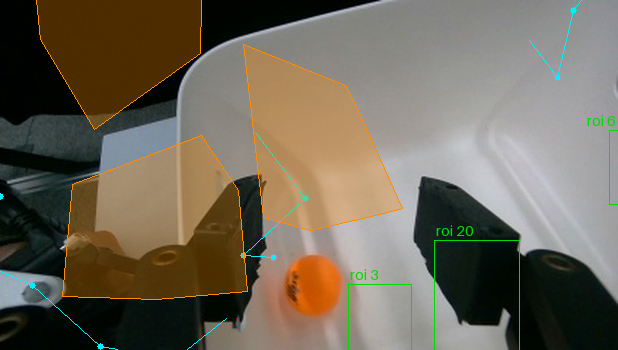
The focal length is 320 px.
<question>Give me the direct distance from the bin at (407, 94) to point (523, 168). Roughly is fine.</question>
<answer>126 mm</answer>
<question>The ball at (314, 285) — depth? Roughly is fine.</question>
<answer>223 mm</answer>
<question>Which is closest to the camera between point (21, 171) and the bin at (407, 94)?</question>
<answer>the bin at (407, 94)</answer>
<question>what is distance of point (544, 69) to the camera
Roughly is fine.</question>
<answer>231 mm</answer>
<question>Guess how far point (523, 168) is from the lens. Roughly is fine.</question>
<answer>266 mm</answer>
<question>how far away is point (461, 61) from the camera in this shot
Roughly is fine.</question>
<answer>221 mm</answer>
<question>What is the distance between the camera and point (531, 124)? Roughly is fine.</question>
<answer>256 mm</answer>
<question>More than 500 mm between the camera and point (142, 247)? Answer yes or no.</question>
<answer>no</answer>
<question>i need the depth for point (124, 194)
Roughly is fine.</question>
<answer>299 mm</answer>
